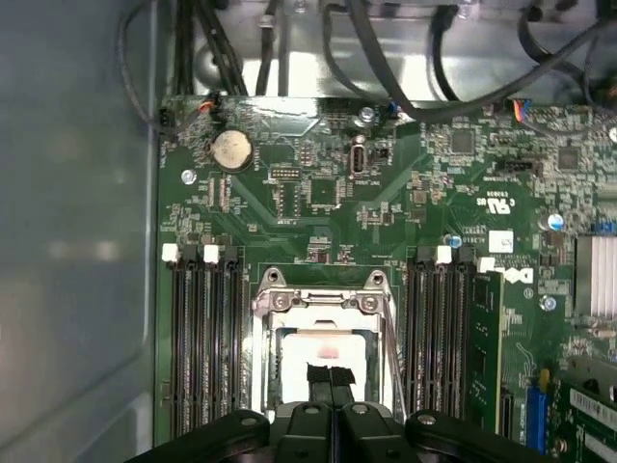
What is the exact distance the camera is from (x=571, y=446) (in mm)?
179

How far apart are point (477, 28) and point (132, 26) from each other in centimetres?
18.8

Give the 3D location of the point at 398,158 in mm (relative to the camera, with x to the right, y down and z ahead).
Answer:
(50, -43, 208)

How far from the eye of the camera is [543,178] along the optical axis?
20.8cm

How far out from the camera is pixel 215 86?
222 mm

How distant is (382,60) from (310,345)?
139 millimetres

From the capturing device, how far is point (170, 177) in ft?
0.68

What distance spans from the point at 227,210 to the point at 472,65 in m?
0.17

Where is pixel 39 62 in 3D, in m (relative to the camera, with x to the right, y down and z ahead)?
(-0.084, -0.055, 0.118)

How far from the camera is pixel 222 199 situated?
20.7 cm

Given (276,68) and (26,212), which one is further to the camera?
(276,68)

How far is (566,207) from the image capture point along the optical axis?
0.681ft

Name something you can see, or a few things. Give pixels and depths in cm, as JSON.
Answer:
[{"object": "cpu", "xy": [322, 345], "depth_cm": 19.9}]

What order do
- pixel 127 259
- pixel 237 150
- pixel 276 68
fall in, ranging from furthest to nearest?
pixel 276 68
pixel 237 150
pixel 127 259

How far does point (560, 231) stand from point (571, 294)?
36mm

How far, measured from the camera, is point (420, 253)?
20.3 cm

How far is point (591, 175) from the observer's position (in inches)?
8.17

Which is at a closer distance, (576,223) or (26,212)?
(26,212)
